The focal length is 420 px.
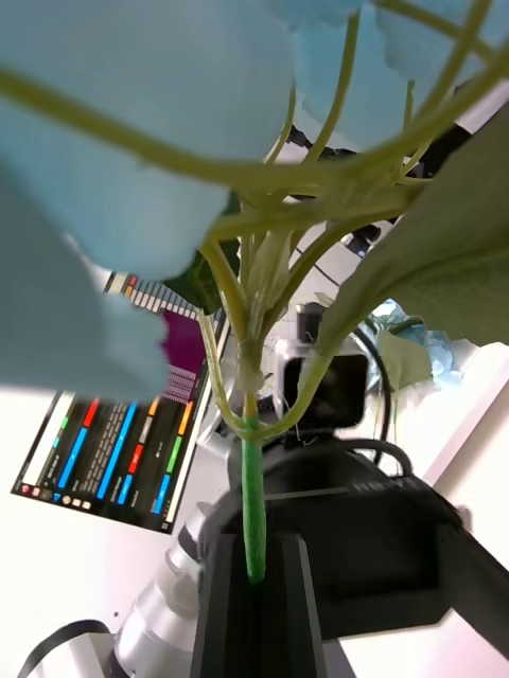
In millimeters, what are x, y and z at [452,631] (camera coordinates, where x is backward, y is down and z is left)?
(-445, 316, -219)

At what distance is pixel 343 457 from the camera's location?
212 mm

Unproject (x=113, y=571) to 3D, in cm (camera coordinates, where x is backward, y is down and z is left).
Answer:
(-221.6, 124.2, 72.4)

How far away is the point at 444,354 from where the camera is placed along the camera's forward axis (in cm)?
55.8

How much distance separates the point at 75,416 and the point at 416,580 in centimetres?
169.6

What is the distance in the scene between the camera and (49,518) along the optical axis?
211.2 cm

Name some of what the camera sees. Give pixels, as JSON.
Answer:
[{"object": "blue flower", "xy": [150, 138]}]

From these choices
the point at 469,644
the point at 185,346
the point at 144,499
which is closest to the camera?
the point at 469,644

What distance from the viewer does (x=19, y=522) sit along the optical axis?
82.54 inches

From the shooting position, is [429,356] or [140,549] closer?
[429,356]

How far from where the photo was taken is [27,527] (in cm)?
210.5

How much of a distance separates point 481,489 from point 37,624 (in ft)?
8.359

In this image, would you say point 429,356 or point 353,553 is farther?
point 429,356

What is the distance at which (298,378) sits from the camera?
198mm

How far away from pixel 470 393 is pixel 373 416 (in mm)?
200

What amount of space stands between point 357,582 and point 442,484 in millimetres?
399

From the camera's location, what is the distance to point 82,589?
2.198 m

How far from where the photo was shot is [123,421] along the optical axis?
1.742 meters
